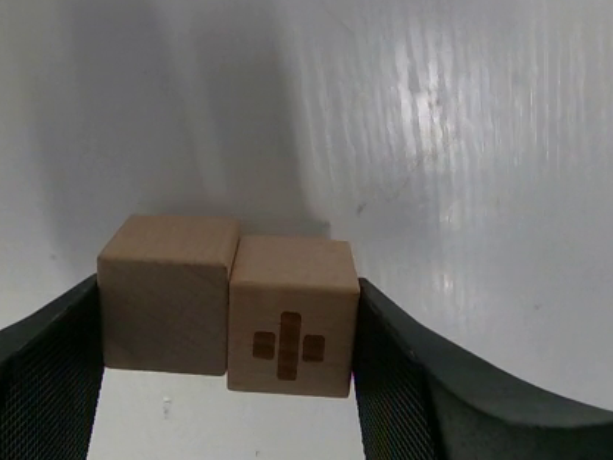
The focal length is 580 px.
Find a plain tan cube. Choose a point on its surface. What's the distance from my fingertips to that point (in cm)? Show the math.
Where the fingertips would meet: at (229, 288), depth ≈ 14.9 cm
Plain tan cube: at (163, 266), depth ≈ 13.0 cm
Ahead = object depth - fingertip depth = 13.0 - 14.9 = -1.9 cm
Right of the fingertips ≈ -1.4 cm
Down from the fingertips ≈ -0.7 cm
Straight-line distance = √(ahead² + right² + down²) = √((-1.9)² + (-1.4)² + (-0.7)²) = 2.5 cm
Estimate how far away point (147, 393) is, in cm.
18.5
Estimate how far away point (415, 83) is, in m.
0.15
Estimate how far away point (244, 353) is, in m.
0.14
